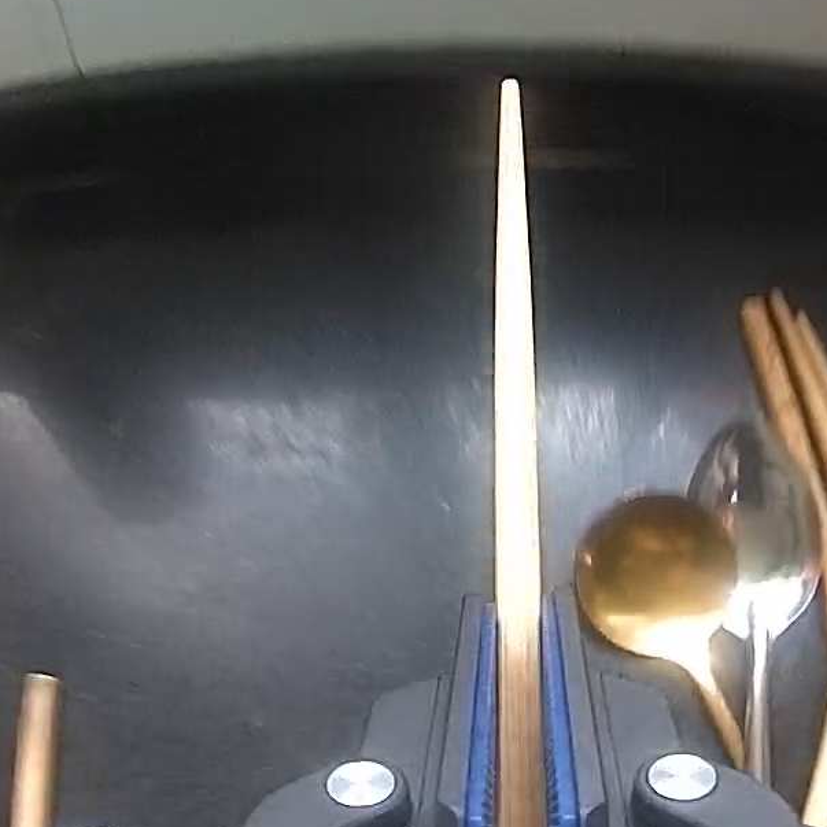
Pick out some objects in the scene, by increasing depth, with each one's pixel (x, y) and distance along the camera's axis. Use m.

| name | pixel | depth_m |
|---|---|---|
| gold spoon | [656, 575] | 0.201 |
| silver spoon | [744, 476] | 0.215 |

